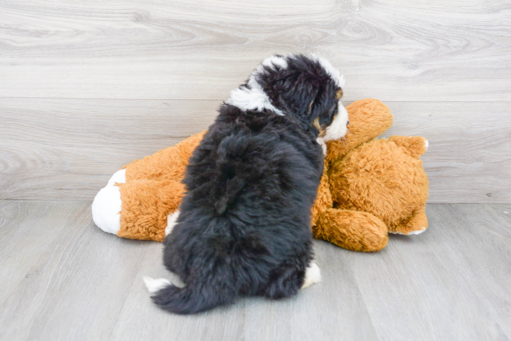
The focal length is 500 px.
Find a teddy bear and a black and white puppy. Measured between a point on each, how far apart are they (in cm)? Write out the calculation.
Teddy bear: at (337, 210), depth ≈ 66.4 cm
Black and white puppy: at (254, 188), depth ≈ 53.8 cm
Difference across the image ≈ 11.3 cm
Depth difference = 66.4 - 53.8 = 12.6 cm
Straight-line distance = √(difference across the image² + depth difference²) = √(11.3² + 12.6²) = 16.9 cm
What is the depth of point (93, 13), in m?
0.686
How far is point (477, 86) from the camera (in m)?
0.715
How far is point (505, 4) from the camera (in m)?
0.682
